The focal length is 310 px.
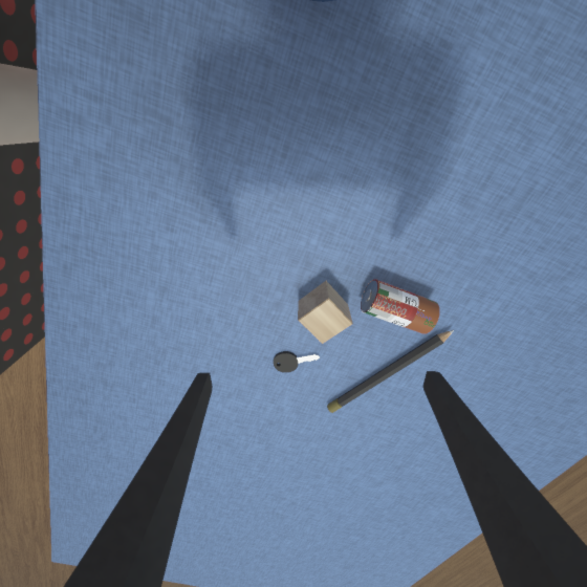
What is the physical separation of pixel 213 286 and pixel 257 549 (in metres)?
0.424

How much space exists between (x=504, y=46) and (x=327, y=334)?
193 mm

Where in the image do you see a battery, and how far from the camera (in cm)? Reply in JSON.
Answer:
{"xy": [399, 306], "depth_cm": 21.8}

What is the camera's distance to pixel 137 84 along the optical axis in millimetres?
178

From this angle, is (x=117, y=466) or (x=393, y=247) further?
(x=117, y=466)

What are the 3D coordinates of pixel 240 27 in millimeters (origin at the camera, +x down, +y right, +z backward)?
(-140, -28, -165)

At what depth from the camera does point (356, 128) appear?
0.187 metres

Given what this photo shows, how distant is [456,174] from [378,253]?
6.8 centimetres

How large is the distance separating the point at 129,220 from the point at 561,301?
1.068 ft

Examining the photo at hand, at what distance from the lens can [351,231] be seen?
8.56 inches

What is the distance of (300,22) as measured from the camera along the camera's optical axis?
0.164 metres

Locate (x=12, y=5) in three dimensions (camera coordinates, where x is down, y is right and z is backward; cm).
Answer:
(-42.3, -41.4, -46.1)

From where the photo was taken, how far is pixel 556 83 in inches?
6.86

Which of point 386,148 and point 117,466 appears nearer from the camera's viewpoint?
point 386,148

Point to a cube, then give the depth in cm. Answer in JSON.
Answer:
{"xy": [324, 312], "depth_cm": 21.8}

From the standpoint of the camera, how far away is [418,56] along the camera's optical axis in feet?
0.556

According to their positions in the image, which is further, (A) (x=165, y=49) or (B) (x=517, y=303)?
(B) (x=517, y=303)

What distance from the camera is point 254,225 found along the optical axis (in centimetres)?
21.7

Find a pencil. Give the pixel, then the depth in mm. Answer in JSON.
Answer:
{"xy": [389, 370], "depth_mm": 269}

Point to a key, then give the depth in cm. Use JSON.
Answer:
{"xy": [290, 361], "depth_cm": 27.2}

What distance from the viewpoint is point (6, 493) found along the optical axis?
58.56 inches
